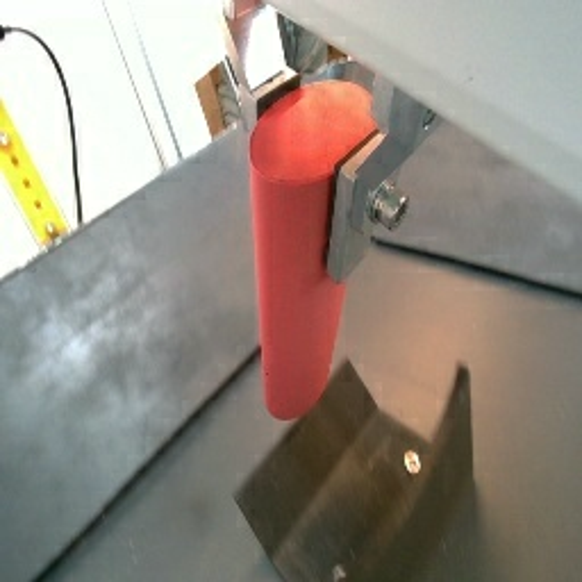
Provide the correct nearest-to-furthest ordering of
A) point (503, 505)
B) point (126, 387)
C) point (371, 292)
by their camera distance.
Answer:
point (503, 505), point (126, 387), point (371, 292)

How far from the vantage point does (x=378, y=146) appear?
4.64 inches

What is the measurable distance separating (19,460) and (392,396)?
1.069 ft

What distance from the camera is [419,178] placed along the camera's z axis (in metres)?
0.43

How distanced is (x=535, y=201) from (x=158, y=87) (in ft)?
1.52

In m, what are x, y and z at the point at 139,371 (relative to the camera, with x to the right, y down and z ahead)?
(-0.144, 0.059, 0.354)

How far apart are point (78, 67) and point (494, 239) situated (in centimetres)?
51.4

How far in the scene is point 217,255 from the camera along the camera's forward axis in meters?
0.41

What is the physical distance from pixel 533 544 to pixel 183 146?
500mm

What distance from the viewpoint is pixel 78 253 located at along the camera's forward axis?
14.87 inches

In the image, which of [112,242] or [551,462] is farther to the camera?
[112,242]

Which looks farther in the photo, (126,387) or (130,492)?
(126,387)

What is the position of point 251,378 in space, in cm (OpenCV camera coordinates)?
(-3.5, 6.7, 37.6)

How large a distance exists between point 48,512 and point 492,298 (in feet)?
1.39

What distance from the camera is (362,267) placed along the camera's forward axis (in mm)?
444

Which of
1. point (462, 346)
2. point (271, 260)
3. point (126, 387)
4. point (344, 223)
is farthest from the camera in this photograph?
point (126, 387)

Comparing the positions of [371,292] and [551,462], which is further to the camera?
[371,292]

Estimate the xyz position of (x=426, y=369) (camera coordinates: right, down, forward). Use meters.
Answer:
(0.123, 0.049, 0.308)

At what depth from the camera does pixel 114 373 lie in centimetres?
34.8

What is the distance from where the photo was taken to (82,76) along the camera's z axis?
452 mm

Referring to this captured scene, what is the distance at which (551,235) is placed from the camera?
320 millimetres

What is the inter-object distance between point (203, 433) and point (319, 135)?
27.3 cm

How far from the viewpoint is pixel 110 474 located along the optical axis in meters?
0.32
